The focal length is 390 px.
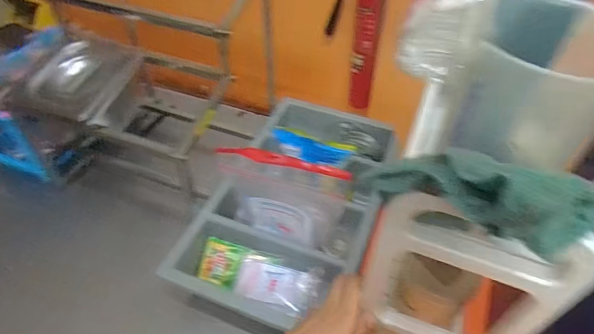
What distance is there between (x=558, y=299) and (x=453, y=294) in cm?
16.3

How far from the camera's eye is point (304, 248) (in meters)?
0.634

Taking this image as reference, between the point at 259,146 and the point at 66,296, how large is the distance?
482mm

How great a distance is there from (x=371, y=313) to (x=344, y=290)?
38mm

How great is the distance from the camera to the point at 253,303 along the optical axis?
2.046 feet

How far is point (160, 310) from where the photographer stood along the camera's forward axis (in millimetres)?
803

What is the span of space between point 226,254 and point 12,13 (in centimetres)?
193.4

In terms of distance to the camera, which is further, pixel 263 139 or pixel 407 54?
pixel 263 139

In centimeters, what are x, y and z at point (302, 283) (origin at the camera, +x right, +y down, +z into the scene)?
(0.9, 18.8, 63.3)

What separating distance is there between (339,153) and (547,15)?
14.34 inches

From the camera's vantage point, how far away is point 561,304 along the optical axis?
29.9 centimetres

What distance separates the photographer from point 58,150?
0.817m

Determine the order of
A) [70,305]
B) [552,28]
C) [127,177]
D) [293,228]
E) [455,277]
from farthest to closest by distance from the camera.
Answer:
[127,177]
[70,305]
[293,228]
[455,277]
[552,28]

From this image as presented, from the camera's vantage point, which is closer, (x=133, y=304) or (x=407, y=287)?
(x=407, y=287)

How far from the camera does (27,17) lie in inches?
75.87

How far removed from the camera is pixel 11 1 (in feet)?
6.044

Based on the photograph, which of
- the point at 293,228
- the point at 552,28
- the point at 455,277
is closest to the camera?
the point at 552,28

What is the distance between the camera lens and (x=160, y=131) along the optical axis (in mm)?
991

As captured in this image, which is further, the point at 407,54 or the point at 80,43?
the point at 80,43

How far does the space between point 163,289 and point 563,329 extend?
2.247ft

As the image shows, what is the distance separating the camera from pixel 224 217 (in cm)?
68.8

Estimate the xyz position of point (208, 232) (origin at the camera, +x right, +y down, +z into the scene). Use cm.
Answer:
(-15.2, 11.2, 67.5)

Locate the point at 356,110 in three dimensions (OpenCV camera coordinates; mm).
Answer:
(286, -271, 1883)
